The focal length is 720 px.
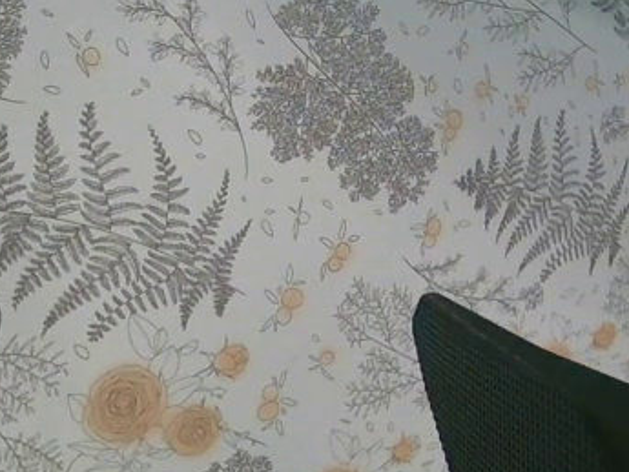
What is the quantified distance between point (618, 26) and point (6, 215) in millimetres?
374

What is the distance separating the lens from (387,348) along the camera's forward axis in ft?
1.34

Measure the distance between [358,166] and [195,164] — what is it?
0.09 m

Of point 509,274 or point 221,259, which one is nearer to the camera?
point 221,259

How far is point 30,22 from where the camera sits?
267 millimetres

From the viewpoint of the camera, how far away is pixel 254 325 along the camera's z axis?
35.6cm

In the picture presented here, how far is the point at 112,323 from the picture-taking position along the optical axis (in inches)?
12.35

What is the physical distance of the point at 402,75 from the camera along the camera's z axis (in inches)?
14.71

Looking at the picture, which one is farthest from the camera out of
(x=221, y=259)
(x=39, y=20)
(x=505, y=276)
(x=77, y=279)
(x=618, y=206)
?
(x=618, y=206)

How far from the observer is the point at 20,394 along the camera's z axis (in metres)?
0.30

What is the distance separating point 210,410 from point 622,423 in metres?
0.29

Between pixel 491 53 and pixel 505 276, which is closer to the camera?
pixel 491 53

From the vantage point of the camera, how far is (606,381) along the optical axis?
0.339ft

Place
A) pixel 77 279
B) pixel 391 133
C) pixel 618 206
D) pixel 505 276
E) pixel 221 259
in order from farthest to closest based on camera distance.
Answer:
pixel 618 206
pixel 505 276
pixel 391 133
pixel 221 259
pixel 77 279

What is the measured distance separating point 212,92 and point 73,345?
0.13 metres

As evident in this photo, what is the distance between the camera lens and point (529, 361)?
0.11m

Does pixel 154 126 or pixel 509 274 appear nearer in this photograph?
pixel 154 126

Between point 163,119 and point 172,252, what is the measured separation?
0.06 meters

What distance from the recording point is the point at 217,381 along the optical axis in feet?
1.15

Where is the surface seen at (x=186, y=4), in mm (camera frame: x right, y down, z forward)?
(-55, -100, 302)

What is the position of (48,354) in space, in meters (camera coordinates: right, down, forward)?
(-0.116, 0.052, 0.300)

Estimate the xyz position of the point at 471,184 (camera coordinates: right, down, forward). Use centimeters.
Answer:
(8.6, -2.9, 41.7)

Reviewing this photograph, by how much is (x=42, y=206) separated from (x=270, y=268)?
0.12 m
